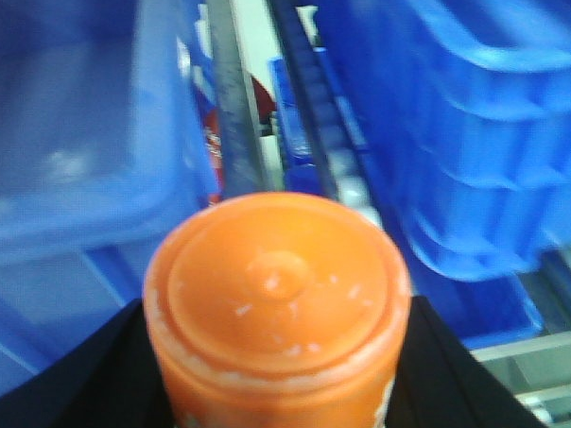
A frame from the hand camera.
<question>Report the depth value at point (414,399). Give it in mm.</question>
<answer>approximately 92 millimeters</answer>
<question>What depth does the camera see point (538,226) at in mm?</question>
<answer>approximately 299 millimeters</answer>
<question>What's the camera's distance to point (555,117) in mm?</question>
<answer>approximately 239 millimeters</answer>
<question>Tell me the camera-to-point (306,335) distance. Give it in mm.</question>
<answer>approximately 76 millimeters</answer>
